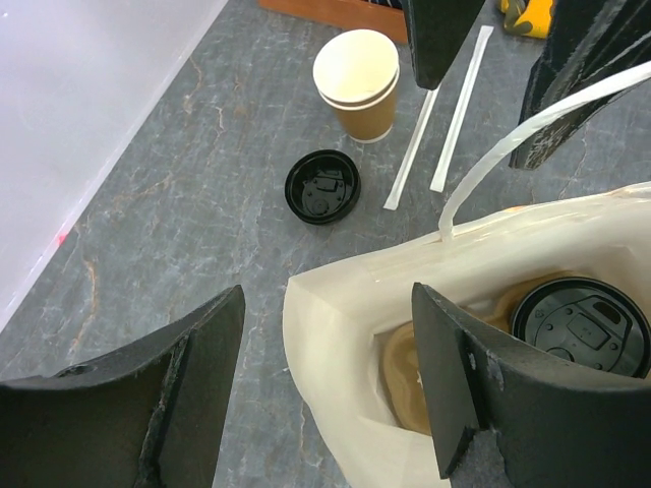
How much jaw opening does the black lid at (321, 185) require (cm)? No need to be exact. About 9 cm.
